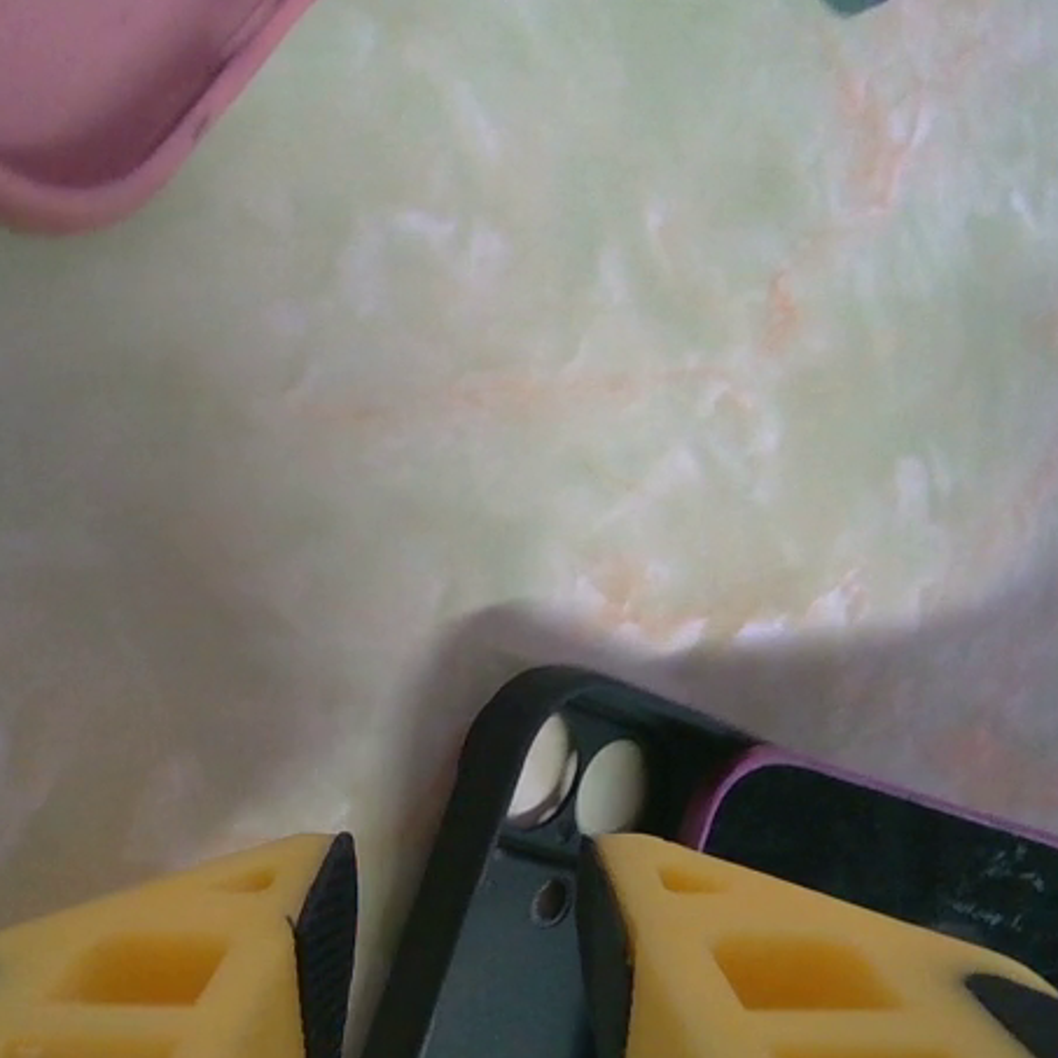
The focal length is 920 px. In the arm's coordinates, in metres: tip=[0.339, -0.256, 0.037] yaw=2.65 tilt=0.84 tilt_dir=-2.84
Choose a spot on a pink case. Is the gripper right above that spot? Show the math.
Pink case: pixel (45, 96)
Spot straight below the gripper: (358, 781)
Offset right in the picture ≈ -0.040 m
Offset up in the picture ≈ 0.071 m
Picture right, in the arm's axes = (cos(yaw), sin(yaw)) = (cos(2.65), sin(2.65)) = (-0.882, 0.472)
Picture up, in the arm's axes = (-sin(yaw), cos(yaw)) = (-0.472, -0.882)
Move = offset right × picture right + offset up × picture up = -0.040 × (-0.882, 0.472) + 0.071 × (-0.472, -0.882) = (0.002, -0.082) m
New position = tip + move = (0.339, -0.256) + (0.002, -0.082) = (0.341, -0.338) m
Distance to move = √(0.002² + (-0.082)²) = 0.082 m
Lined up (within 0.02 m)? 0.082 ≥ 0.02, so no
